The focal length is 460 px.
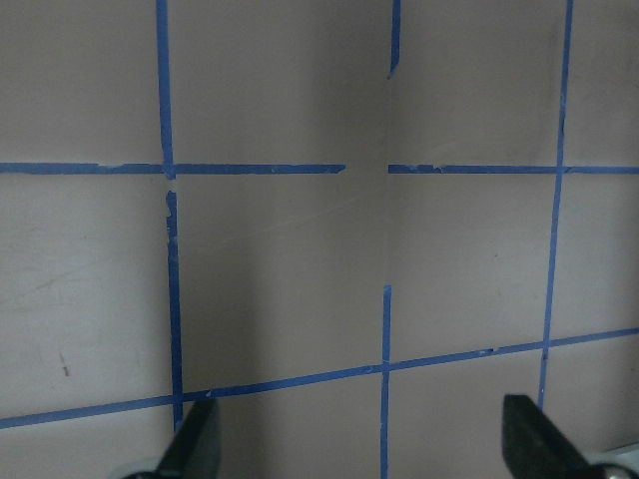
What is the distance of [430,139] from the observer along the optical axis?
1.781 ft

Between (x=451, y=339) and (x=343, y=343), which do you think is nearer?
(x=343, y=343)

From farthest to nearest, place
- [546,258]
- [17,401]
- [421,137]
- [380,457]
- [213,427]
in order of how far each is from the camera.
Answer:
[546,258] > [380,457] > [421,137] > [17,401] > [213,427]

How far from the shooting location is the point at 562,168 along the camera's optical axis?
61.2cm

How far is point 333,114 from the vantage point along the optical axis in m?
0.50

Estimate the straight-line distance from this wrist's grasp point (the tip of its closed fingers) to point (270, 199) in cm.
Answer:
35.1

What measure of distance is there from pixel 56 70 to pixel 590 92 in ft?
2.06

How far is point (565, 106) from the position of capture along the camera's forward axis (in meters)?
0.60

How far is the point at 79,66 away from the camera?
416 mm

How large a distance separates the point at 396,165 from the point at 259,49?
195mm

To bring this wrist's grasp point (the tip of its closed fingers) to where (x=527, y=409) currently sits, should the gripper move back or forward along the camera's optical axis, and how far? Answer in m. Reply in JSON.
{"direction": "back", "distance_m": 0.028}

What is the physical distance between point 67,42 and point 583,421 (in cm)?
81.5

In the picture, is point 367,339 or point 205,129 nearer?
point 205,129

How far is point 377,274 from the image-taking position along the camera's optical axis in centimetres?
54.4

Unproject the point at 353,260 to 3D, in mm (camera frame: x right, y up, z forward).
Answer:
(35, -26, 532)

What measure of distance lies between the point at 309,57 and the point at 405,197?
189 mm

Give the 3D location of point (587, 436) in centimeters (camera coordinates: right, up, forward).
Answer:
(40.1, -30.1, 69.9)

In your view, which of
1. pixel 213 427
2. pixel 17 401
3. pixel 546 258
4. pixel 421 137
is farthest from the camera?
pixel 546 258

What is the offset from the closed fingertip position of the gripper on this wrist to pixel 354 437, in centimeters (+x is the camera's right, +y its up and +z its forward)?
(2.6, -18.5, 40.3)

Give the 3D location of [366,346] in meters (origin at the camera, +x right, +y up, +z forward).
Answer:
(0.051, -0.129, 0.553)

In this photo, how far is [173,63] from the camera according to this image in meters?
0.44

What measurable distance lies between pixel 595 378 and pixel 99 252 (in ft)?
2.28

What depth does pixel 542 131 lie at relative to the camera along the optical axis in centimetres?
59.3

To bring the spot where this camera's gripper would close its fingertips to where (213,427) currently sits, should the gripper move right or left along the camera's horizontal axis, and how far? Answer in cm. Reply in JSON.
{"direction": "left", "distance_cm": 4.5}

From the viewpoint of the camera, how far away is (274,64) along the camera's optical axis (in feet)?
1.55

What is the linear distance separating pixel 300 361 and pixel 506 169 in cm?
34.9

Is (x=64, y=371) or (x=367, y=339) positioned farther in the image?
(x=367, y=339)
